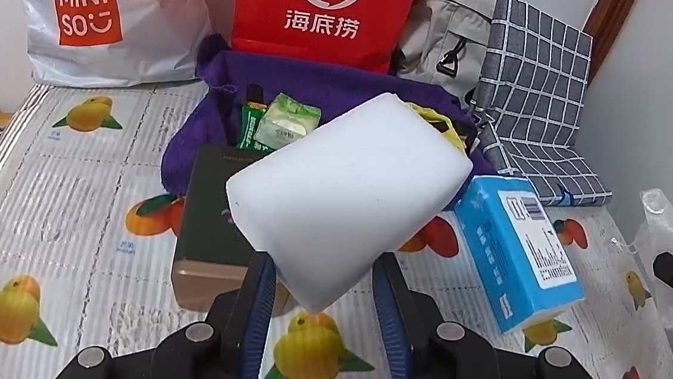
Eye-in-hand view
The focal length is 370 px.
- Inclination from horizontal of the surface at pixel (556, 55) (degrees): 60 deg
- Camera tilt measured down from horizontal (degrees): 46 deg
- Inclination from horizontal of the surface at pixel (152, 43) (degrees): 76 deg
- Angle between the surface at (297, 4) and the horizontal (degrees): 90 deg
